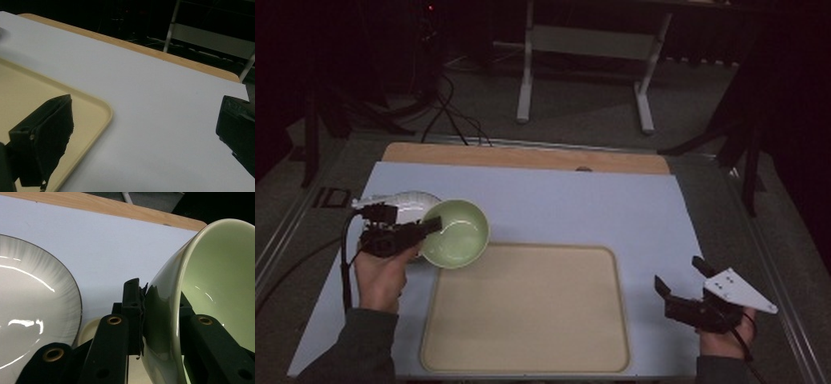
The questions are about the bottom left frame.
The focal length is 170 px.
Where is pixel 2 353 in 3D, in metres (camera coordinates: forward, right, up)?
(0.168, -0.119, -0.063)

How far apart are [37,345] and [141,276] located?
0.647 feet

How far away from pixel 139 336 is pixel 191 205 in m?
1.54

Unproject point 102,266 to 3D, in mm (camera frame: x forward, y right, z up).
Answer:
(289, -41, 35)

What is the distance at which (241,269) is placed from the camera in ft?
0.52

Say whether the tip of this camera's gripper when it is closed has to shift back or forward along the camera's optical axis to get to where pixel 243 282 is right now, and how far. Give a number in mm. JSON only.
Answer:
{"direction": "forward", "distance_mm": 49}

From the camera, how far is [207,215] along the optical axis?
1.26m

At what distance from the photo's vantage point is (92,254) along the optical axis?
29.6 cm

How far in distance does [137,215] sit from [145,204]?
61.10 inches

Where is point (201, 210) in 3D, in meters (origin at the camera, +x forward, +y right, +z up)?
(1.293, 0.568, 0.592)

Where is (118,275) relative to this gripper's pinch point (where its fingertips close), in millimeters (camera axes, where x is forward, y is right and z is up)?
(180, -29, 28)

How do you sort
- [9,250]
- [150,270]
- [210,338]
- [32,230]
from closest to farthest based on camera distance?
[210,338] < [9,250] < [32,230] < [150,270]

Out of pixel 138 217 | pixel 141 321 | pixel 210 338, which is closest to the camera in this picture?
pixel 210 338

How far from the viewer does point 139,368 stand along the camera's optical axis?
0.726ft

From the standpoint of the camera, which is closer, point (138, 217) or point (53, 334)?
point (53, 334)

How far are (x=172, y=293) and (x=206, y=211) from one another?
1.44m

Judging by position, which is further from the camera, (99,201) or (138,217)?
(138,217)

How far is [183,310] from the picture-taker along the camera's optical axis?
0.08 metres

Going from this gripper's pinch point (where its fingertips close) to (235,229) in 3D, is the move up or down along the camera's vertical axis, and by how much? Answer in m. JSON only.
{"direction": "up", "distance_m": 0.048}

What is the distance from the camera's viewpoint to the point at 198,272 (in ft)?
0.55

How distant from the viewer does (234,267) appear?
160mm

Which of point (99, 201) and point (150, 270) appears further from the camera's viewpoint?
point (99, 201)

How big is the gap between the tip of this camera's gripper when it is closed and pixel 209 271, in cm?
8.9

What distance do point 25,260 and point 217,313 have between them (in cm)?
23.3

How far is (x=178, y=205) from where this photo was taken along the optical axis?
146.6cm

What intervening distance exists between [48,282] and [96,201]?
28.8cm

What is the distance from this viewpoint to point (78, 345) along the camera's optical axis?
196 mm
